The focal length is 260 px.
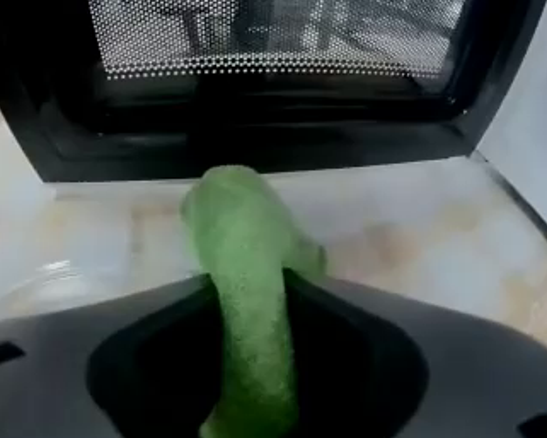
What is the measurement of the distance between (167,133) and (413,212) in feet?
0.557

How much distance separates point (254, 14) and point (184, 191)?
0.119 metres

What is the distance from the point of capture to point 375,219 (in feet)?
0.561

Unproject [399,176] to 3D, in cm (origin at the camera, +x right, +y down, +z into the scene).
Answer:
(10.0, -3.0, 19.4)

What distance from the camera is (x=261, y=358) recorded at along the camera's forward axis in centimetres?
9.4

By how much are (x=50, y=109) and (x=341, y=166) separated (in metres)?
0.183

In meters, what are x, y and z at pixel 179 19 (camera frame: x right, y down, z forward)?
(-0.045, -0.092, 0.093)

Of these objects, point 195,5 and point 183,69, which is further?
point 183,69

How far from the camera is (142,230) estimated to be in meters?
0.150

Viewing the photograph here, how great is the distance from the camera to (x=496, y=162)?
18.7 centimetres

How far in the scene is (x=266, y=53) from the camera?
115 mm

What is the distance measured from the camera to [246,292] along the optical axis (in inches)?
3.77

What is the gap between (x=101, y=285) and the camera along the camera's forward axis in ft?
0.419

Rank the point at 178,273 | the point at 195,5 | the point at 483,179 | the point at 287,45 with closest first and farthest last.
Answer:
the point at 195,5
the point at 287,45
the point at 178,273
the point at 483,179

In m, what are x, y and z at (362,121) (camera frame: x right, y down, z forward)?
(0.054, -0.056, 0.144)

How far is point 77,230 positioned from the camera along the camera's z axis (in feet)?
0.470

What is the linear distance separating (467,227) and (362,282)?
0.325ft

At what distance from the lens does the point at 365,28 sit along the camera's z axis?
11.1 cm

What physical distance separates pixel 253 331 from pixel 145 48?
136mm

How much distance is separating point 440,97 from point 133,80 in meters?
0.198

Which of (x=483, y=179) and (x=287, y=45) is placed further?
(x=483, y=179)

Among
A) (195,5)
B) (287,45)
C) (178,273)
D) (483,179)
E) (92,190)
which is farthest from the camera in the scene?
(483,179)

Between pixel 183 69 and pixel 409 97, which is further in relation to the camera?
pixel 409 97
